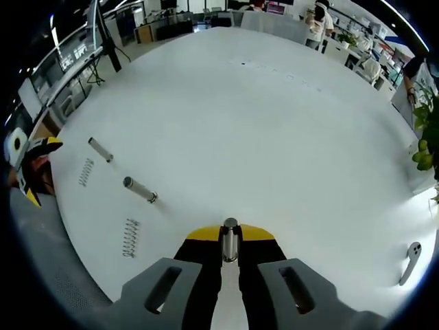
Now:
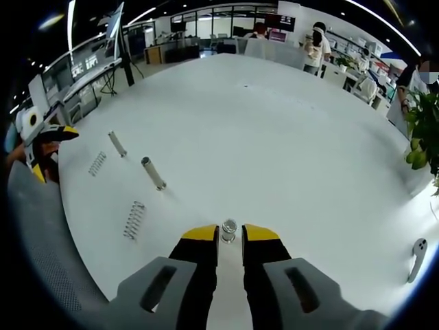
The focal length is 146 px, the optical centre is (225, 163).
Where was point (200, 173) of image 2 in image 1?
[193, 180]
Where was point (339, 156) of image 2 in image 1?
[347, 151]
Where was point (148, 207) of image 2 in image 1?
[141, 222]
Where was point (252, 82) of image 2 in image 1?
[249, 58]
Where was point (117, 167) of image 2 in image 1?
[106, 174]
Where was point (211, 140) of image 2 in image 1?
[204, 136]
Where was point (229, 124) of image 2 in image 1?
[224, 113]
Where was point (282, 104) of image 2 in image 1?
[285, 85]
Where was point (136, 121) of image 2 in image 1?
[122, 115]
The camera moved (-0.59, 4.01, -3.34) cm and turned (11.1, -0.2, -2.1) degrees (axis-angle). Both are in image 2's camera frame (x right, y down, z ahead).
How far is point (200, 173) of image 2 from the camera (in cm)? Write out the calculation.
Match in image 1: (193, 180)
Lens distortion: small
With the camera's turn undone = (193, 180) rotated by (-11.1, 0.2, 2.1) degrees = (191, 208)
Shift in y = 208 - 173 = 35 px
Pixels from centre = 208 - 163 = 45 px
Depth = (focal length · move down - pixels from centre · move ahead) / shift = (146 · 4.01 - 45 · (-3.34)) / 35 = (585.46 - (-150.3)) / 35 = 735.76 / 35 = 21.0 cm
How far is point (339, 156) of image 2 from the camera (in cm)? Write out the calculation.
Match in image 1: (347, 151)
Lens distortion: too large to triangulate
Depth by eye ≈ 24.0 cm
